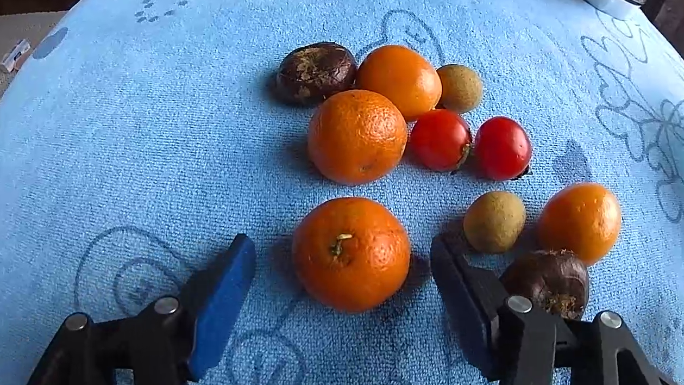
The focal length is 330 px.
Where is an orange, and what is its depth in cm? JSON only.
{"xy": [350, 248], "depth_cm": 9.4}
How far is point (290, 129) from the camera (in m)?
0.16
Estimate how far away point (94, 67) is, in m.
0.17
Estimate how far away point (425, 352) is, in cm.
10.1
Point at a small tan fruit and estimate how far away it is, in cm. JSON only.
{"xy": [495, 221], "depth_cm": 11.4}
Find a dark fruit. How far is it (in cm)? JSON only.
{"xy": [317, 71], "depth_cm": 15.2}
